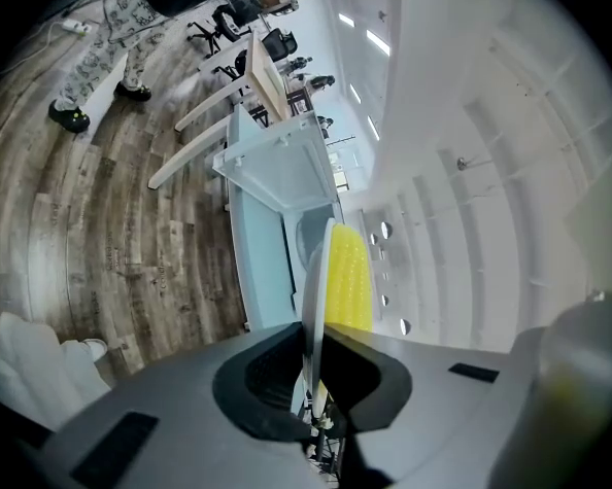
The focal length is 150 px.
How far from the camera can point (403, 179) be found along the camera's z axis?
14.078 feet

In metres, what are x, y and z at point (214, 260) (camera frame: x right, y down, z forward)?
(-0.718, 0.125, 1.124)

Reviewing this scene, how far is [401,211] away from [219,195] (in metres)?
5.738

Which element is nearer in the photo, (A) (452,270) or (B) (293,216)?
(B) (293,216)

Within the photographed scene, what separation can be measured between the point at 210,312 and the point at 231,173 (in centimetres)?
105.5

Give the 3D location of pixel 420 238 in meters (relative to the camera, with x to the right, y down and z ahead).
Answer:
(3.816, -0.238, 4.470)

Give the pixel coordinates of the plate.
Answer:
(310, 292)

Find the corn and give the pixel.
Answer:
(348, 282)

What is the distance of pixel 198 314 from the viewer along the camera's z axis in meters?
0.869

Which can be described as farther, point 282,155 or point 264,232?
point 264,232

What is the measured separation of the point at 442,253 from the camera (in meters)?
3.457

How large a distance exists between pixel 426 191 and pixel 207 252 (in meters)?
5.259

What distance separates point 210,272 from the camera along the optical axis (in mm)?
1062

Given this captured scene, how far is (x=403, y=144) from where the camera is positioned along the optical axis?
273.2 cm

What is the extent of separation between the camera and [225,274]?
3.937 feet

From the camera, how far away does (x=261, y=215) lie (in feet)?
1.638

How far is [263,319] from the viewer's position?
392mm

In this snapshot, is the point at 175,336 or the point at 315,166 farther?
the point at 175,336

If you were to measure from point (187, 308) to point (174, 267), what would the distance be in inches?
10.65
